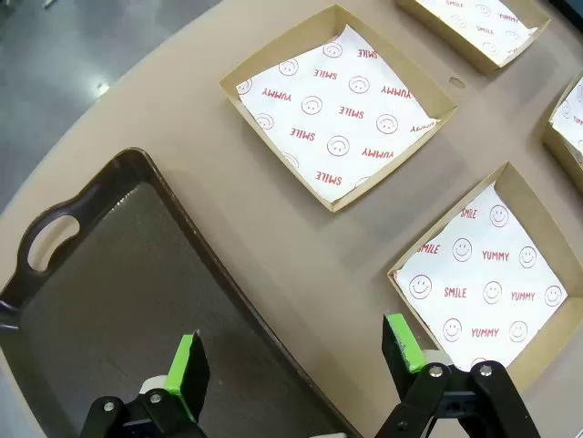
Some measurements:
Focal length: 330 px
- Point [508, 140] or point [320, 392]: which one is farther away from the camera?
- Point [508, 140]
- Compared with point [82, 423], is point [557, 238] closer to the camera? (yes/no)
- Yes
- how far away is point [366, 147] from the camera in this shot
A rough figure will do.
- 253 mm
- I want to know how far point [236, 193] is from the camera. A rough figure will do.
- 261 mm
